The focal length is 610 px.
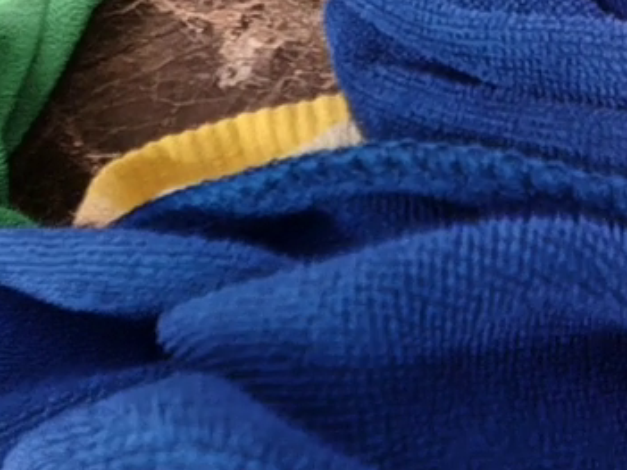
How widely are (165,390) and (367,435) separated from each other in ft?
0.08

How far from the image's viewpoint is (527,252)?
0.07 m

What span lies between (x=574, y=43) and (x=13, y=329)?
0.305 ft

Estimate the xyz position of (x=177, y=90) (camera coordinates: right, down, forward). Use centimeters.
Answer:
(-3.5, -3.7, 15.2)

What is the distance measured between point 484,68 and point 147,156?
73mm

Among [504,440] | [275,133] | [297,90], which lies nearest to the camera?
[504,440]

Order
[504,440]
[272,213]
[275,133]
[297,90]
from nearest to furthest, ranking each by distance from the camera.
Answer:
1. [504,440]
2. [272,213]
3. [275,133]
4. [297,90]

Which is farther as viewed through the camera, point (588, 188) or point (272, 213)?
point (272, 213)

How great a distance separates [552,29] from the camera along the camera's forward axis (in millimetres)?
80

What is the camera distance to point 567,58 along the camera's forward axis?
7.9 centimetres

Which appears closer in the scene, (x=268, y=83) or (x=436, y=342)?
(x=436, y=342)

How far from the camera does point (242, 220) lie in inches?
3.79

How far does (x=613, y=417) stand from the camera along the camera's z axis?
6.7cm

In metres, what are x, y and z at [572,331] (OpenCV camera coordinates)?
(0.031, 0.011, 0.068)

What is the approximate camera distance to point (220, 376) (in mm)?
71

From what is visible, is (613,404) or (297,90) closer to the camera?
(613,404)

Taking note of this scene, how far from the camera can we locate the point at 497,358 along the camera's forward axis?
69 mm

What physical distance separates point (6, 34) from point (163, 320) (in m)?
0.10

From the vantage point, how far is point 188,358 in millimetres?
73

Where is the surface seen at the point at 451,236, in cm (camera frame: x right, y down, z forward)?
(1.6, 0.0, 6.9)

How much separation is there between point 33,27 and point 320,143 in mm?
87

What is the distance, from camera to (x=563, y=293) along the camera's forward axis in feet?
0.21

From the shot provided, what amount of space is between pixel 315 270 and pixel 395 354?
1.4 centimetres
